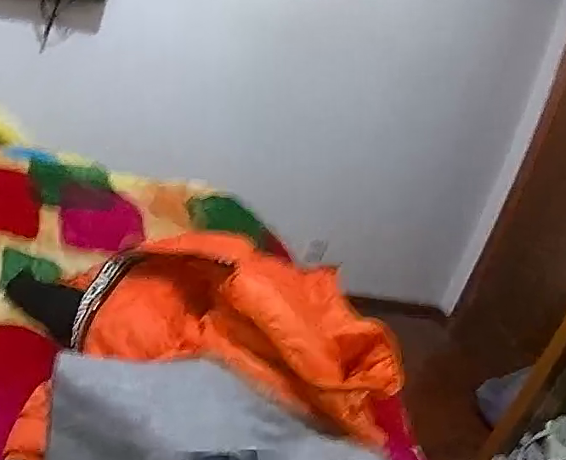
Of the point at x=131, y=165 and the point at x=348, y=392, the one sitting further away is the point at x=131, y=165.
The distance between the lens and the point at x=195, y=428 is 0.4 m.
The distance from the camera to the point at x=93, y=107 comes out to 1.6 m.
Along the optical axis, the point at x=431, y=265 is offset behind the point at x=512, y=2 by 0.5 m.
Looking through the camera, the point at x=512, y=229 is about 2.3 m away.
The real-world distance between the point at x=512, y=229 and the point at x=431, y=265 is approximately 0.5 m.
